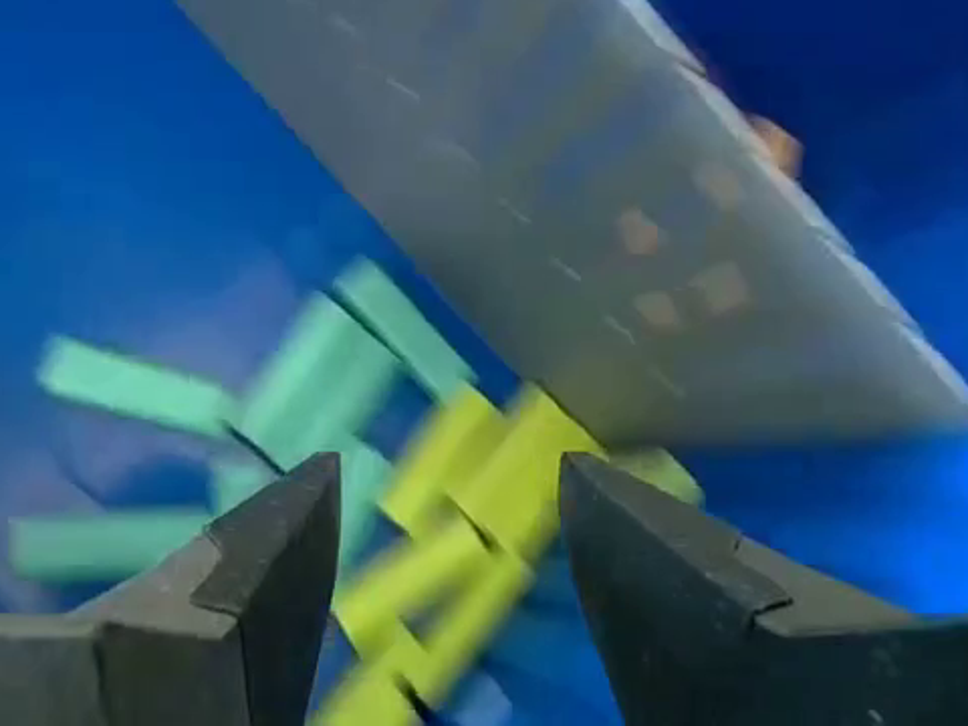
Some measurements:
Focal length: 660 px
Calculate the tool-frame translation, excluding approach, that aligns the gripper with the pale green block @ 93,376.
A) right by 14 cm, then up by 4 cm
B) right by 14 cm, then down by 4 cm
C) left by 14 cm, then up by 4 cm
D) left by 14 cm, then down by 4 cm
D) left by 14 cm, then down by 4 cm

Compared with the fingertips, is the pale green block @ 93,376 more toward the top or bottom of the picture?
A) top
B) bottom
A) top

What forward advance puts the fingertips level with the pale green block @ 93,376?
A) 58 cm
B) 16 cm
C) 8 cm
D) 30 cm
B) 16 cm

